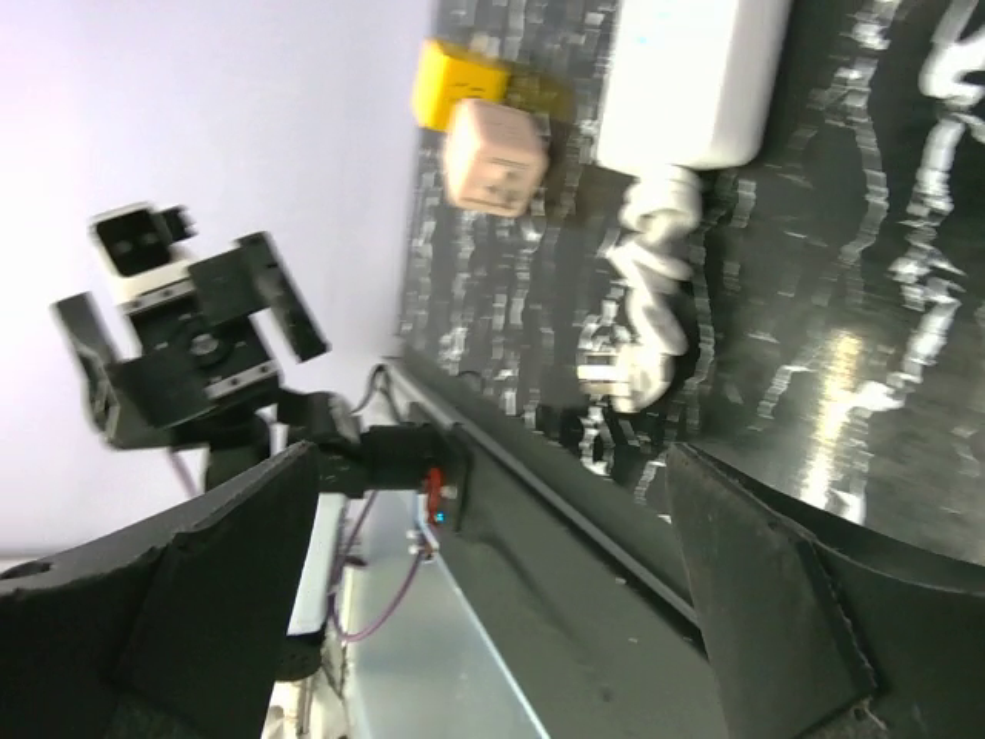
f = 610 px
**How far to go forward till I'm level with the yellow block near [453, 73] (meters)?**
0.420 meters.

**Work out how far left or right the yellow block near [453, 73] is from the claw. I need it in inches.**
Left 1.3 inches.

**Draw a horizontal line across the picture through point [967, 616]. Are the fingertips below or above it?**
Above.

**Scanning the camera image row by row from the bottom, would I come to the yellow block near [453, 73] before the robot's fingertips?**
No.

